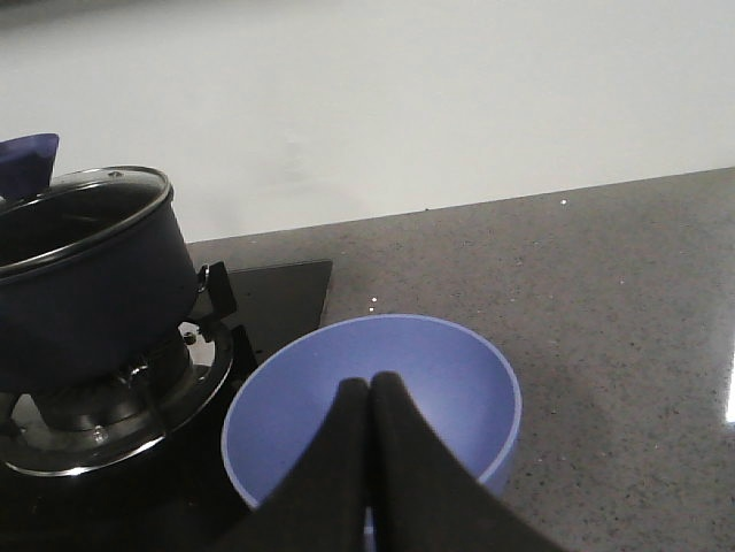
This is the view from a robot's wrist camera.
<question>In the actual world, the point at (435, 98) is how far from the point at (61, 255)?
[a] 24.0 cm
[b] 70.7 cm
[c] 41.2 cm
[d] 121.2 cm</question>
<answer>c</answer>
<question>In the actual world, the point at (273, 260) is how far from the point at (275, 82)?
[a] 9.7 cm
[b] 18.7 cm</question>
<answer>b</answer>
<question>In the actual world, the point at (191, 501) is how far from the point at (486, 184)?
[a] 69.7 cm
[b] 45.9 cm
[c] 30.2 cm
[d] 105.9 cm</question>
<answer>b</answer>
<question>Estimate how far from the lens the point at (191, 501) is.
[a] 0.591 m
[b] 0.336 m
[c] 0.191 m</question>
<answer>b</answer>
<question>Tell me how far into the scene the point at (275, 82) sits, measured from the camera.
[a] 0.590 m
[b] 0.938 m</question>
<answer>a</answer>
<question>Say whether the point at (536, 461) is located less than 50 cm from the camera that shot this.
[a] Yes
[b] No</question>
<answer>a</answer>
